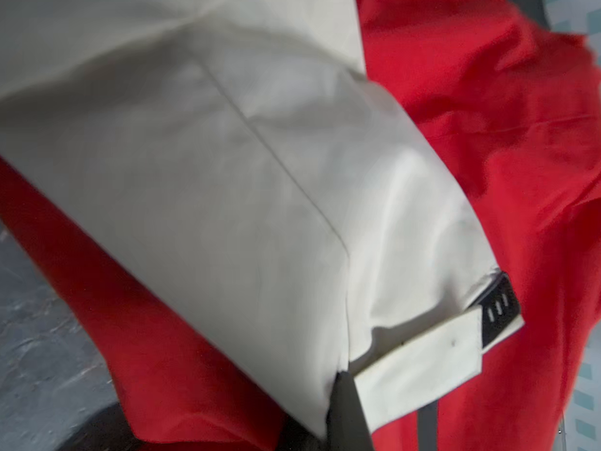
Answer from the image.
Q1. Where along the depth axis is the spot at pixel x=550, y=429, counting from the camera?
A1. 19.7 centimetres

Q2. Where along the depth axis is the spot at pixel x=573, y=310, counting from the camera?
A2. 18.7 centimetres

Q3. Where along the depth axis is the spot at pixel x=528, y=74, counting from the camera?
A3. 17.6 centimetres

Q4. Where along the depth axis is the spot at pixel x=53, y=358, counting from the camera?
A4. 15.2 centimetres

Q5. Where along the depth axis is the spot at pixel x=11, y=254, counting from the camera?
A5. 14.2 centimetres

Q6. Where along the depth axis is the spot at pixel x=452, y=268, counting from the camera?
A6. 11.9 centimetres

